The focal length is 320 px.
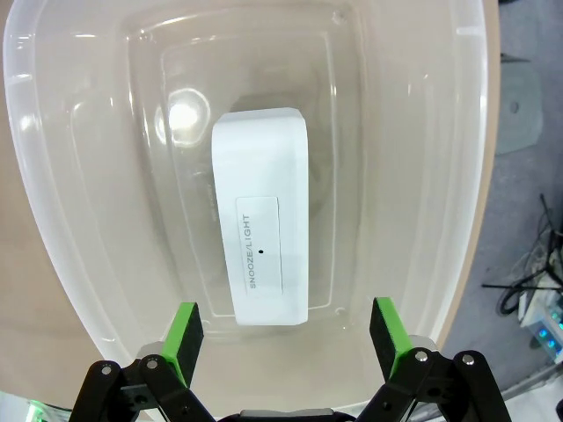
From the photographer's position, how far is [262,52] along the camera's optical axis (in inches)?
7.57

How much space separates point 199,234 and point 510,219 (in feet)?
5.35

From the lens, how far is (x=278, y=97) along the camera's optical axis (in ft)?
0.68

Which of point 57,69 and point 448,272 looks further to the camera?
point 448,272

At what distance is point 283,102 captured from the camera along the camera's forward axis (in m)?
0.21

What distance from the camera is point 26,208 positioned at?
22.6 cm

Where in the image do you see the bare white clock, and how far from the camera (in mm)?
(261, 215), 161 mm

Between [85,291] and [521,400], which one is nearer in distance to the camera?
[85,291]

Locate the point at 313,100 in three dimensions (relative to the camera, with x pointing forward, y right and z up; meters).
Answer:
(0.209, 0.021, 0.081)

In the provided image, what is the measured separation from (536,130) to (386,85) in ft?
4.77

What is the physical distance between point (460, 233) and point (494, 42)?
0.18 meters

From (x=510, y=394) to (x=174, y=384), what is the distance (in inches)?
139.89

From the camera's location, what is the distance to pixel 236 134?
0.485ft

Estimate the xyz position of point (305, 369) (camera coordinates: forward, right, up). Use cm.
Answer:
(34.3, 2.7, -17.5)

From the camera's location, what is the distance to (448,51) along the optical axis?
120 millimetres

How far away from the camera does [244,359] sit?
0.33m

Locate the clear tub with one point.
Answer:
(53, 221)

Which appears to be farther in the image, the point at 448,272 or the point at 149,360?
the point at 448,272

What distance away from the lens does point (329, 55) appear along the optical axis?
0.20 m
